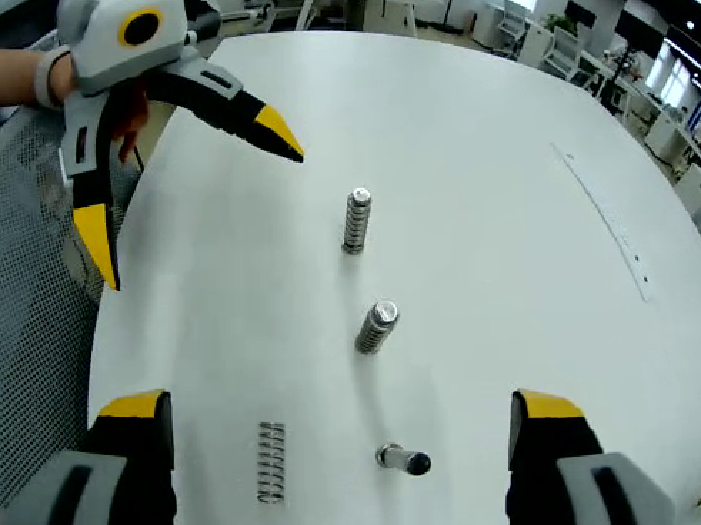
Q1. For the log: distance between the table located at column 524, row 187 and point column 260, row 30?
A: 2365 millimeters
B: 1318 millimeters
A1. A

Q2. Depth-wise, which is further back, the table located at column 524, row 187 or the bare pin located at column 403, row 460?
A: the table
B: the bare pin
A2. A

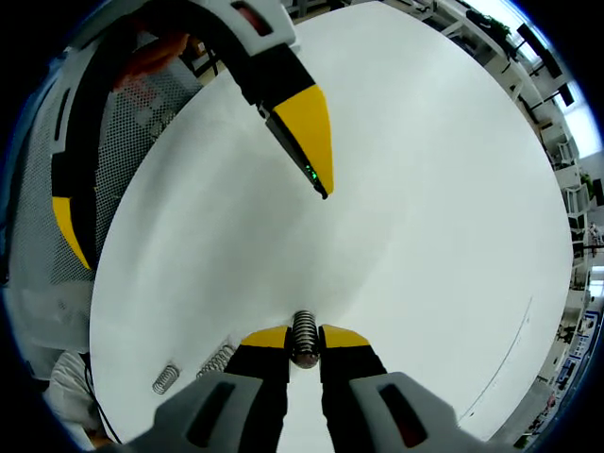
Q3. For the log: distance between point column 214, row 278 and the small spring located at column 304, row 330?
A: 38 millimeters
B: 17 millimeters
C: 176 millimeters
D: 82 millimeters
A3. D

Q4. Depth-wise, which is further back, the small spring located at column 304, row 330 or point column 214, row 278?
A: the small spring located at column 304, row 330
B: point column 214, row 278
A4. B

